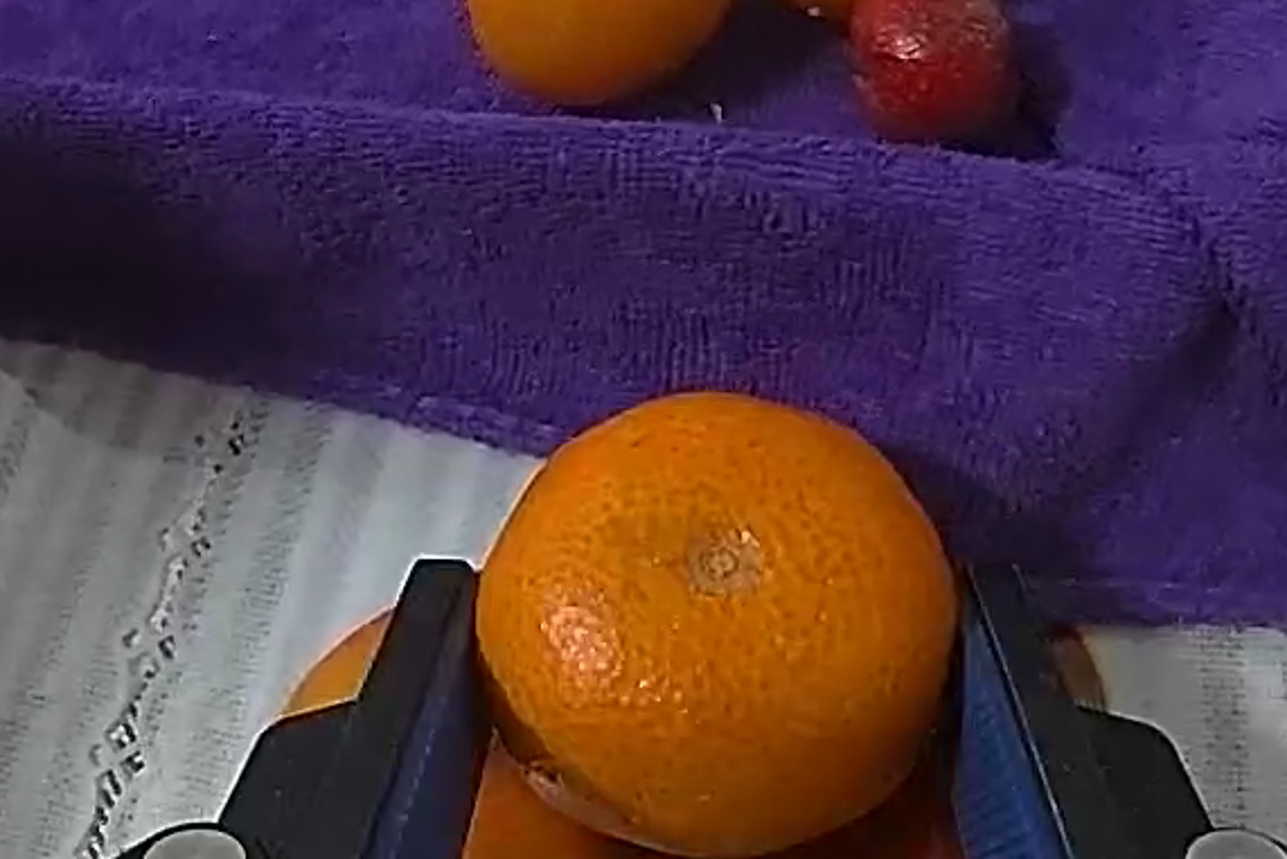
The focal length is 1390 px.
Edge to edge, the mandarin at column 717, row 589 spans 3.8cm.
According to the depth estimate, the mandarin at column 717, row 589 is 10.2cm from the camera.
